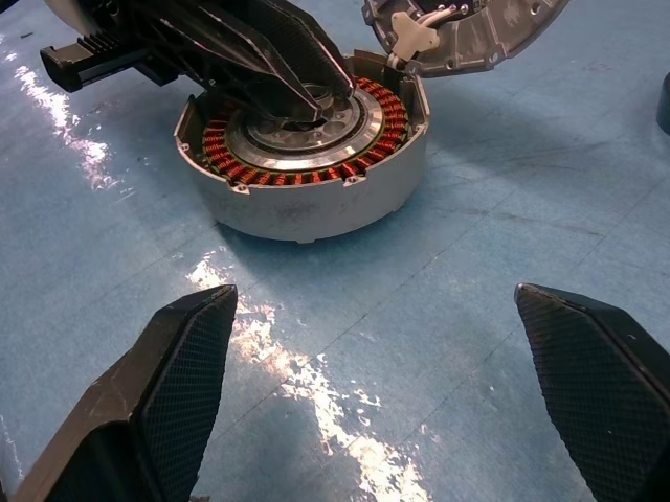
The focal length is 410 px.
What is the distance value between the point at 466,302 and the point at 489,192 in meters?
0.054

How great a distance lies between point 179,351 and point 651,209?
0.565 feet

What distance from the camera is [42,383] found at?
132mm

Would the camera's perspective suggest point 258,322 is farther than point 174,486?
Yes

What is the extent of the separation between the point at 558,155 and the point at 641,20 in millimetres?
154

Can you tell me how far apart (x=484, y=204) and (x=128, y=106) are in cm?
20.4

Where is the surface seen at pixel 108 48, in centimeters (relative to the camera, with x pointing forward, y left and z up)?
(16.4, 9.0, 8.3)

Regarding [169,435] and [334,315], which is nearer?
[169,435]

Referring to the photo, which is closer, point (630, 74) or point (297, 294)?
point (297, 294)

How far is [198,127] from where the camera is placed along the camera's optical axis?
163mm

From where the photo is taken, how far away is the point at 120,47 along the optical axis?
6.53 inches

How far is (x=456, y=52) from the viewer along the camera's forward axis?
14.5cm

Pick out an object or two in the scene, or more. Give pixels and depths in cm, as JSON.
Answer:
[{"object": "housing", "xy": [313, 199], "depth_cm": 13.0}]

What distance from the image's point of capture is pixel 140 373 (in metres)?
0.064

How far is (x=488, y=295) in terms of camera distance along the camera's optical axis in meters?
0.136

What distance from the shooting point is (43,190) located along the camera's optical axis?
19.5 centimetres

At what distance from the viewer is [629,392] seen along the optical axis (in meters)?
0.064

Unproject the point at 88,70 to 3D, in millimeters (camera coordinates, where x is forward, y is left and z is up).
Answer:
(164, 98, 74)
